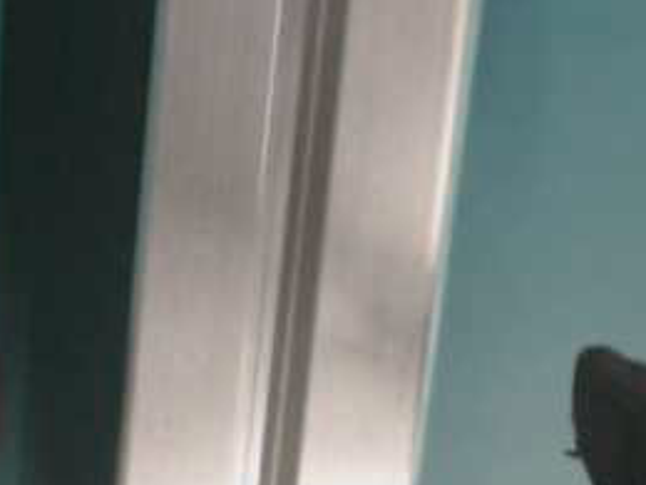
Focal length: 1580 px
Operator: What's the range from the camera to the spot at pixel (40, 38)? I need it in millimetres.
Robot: 210 millimetres
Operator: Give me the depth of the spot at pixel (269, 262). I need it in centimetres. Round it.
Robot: 18 centimetres
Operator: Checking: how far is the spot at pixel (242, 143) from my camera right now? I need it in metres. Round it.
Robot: 0.17 metres
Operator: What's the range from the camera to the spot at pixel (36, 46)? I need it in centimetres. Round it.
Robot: 21 centimetres
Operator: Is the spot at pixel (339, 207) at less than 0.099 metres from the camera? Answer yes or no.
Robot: no
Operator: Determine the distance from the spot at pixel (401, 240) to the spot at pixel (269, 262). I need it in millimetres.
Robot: 15 millimetres
